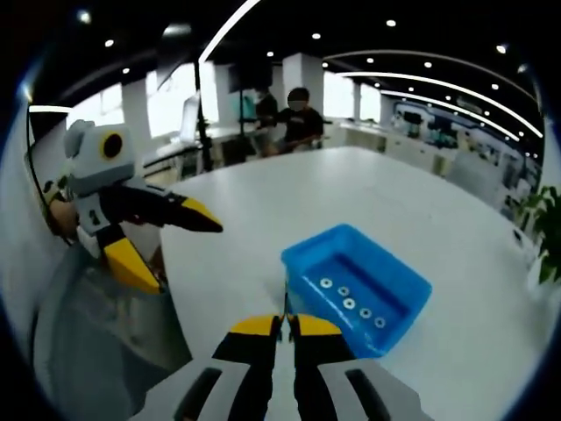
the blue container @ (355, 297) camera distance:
8.9 in
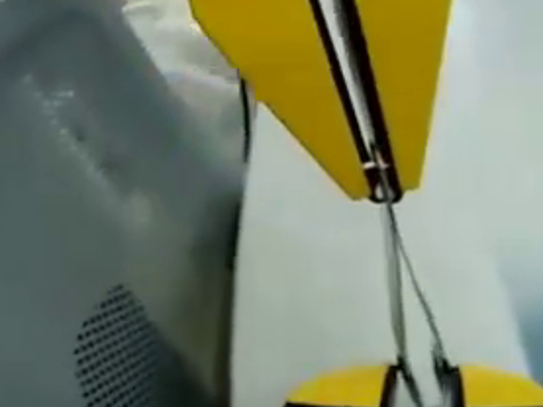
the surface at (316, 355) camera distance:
6.7 in
